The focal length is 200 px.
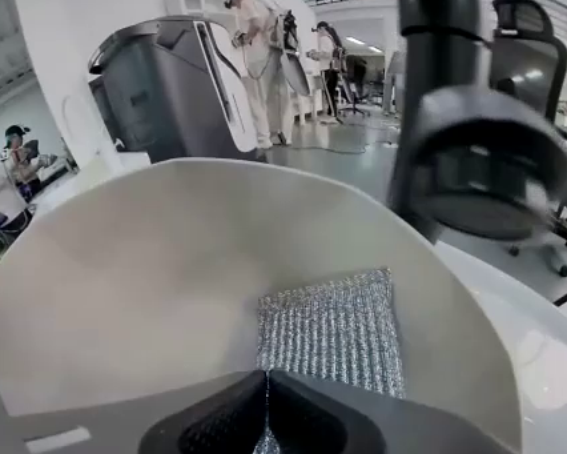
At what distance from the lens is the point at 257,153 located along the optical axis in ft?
4.529

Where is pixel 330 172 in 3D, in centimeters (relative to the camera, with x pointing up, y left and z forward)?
(44.1, -37.5, 161.4)

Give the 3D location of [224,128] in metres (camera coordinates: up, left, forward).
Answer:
(0.549, 0.312, 1.058)

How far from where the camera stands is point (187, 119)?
0.873m

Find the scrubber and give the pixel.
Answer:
[330,325]

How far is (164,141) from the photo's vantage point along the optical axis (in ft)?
2.918

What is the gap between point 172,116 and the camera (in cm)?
82.5

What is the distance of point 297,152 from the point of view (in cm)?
208.5

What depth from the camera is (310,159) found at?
1.891 m

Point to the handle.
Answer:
(470, 123)

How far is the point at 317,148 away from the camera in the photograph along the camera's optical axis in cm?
215.5

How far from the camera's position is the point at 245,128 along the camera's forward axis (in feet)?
3.955
